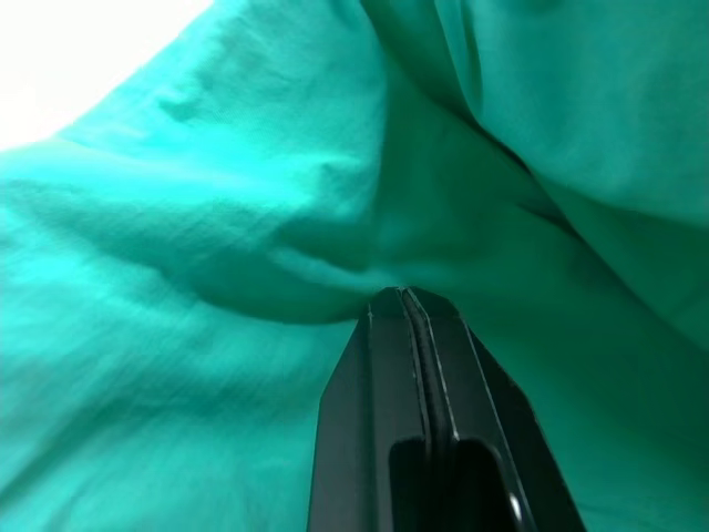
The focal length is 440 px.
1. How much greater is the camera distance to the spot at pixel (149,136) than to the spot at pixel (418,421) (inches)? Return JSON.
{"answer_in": 1.1}
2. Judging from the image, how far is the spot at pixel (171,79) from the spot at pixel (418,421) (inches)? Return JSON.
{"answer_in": 3.2}
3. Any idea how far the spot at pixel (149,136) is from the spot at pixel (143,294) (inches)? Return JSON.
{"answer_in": 1.3}
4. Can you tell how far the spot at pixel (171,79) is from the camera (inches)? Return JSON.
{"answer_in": 3.6}
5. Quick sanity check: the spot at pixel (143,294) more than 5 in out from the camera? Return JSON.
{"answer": false}
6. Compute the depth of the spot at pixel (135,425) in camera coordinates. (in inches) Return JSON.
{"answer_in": 2.8}
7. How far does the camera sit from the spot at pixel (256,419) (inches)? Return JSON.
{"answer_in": 3.1}
